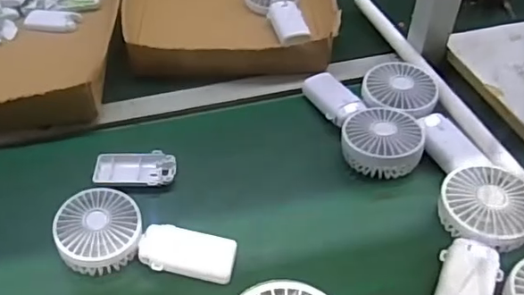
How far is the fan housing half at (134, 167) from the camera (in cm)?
64.1
